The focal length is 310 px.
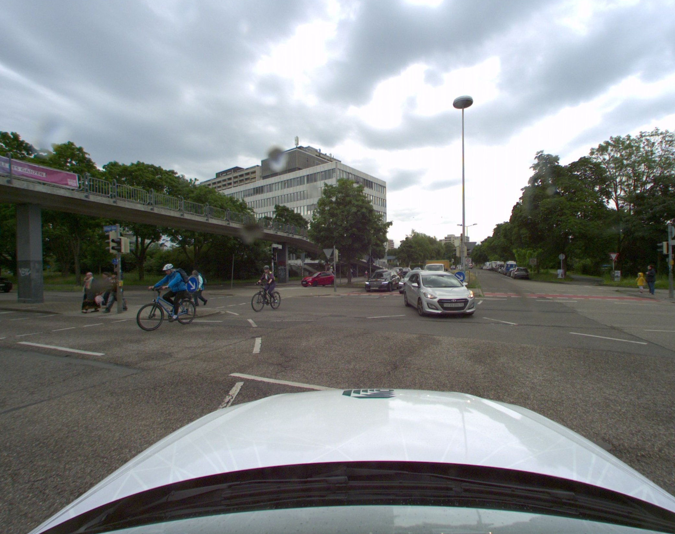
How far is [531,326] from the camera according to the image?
7.78 m

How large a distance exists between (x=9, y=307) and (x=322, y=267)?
46.9 metres

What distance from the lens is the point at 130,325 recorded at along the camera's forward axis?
9839 mm

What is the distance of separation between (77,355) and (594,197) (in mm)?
40461

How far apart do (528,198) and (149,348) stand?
38.5m

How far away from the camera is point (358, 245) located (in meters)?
25.6

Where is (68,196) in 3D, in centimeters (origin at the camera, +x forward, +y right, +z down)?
(1696, -1333, -347)

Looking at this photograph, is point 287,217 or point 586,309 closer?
point 586,309

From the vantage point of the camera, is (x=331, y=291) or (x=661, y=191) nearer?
(x=331, y=291)

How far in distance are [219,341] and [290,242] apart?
29988 millimetres

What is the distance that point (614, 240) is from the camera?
28664mm

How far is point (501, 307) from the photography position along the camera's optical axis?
11829 mm

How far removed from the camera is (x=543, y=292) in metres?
18.3

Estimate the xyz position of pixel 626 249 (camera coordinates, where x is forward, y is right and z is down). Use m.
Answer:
(32.80, 32.57, -1.99)

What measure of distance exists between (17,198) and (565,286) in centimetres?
3478

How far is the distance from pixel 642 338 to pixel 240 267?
135 ft

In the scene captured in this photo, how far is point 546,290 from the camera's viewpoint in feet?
65.5

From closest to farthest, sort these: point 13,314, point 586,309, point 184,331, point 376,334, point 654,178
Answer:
point 376,334, point 184,331, point 586,309, point 13,314, point 654,178

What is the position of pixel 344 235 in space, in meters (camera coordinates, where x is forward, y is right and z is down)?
(25.09, 0.66, -2.47)

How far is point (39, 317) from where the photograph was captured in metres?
12.6

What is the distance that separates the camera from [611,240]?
28.8 metres

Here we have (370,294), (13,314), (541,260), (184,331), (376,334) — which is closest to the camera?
(376,334)

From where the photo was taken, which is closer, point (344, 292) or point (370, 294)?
point (370, 294)
